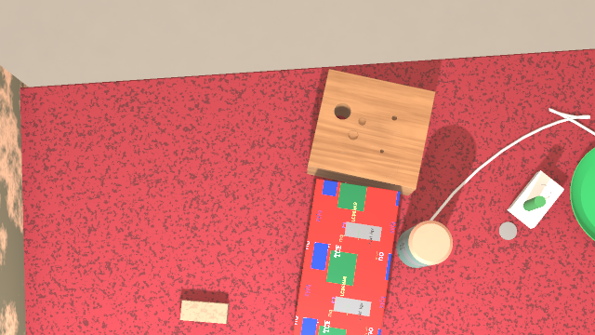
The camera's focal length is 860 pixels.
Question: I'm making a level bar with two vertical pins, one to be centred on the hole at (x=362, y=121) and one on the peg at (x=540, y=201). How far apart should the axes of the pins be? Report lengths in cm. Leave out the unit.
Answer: 24.7

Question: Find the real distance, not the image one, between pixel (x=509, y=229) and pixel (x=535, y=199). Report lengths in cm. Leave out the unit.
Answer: 8.2

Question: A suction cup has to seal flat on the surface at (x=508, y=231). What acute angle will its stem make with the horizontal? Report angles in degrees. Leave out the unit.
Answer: 90

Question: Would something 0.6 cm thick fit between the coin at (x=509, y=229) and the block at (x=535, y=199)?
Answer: Yes

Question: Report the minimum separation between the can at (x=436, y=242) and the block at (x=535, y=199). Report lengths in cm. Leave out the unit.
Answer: 10.8

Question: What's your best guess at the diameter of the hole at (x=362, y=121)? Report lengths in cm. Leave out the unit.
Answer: 1.0

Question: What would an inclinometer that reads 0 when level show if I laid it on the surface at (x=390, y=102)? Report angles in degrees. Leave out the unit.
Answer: 0

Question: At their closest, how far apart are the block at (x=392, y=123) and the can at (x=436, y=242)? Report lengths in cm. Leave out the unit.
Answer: 4.5

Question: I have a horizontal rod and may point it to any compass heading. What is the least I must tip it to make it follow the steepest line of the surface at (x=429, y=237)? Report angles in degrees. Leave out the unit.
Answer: 0

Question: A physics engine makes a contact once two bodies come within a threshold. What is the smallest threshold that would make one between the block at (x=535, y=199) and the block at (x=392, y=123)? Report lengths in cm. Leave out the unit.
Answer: 13.4

